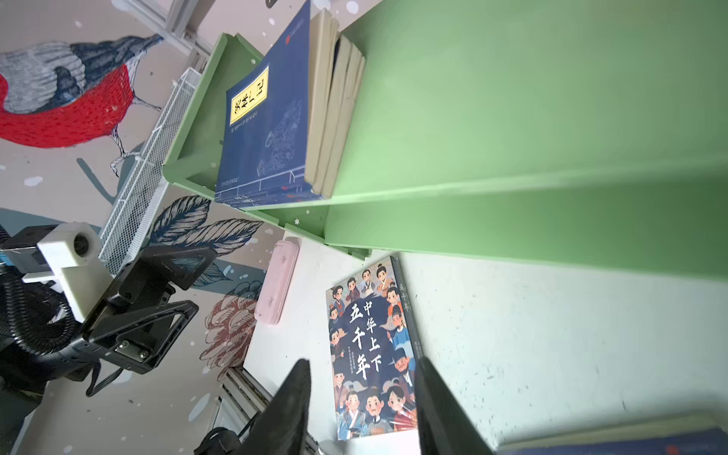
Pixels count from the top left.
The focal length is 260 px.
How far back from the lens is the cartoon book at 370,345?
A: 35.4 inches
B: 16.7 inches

B

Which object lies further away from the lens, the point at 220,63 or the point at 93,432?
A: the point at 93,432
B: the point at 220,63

A

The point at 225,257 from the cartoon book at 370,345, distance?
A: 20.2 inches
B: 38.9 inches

A

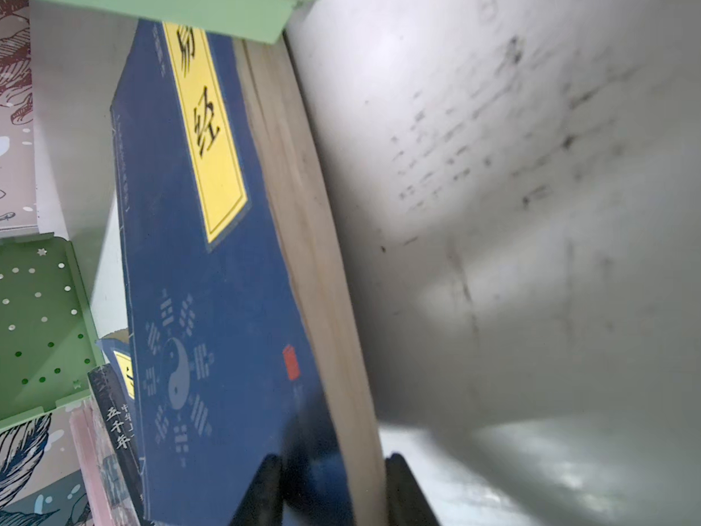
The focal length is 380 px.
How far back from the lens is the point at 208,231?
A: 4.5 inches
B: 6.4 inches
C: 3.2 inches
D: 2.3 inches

A

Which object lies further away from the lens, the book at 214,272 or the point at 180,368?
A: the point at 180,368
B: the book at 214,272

A

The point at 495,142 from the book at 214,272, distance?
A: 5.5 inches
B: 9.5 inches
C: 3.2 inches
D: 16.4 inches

C

